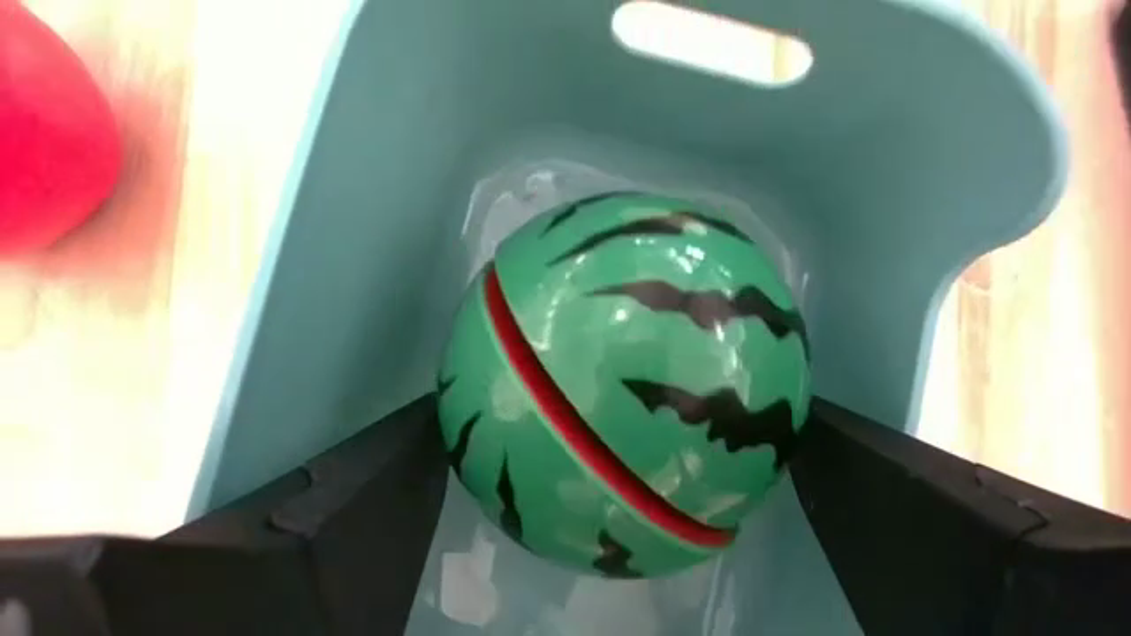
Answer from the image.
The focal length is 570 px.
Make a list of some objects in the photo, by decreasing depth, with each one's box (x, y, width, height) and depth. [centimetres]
- red ball: [0, 2, 122, 252], 10.6 cm
- teal plastic bin: [193, 0, 873, 636], 9.3 cm

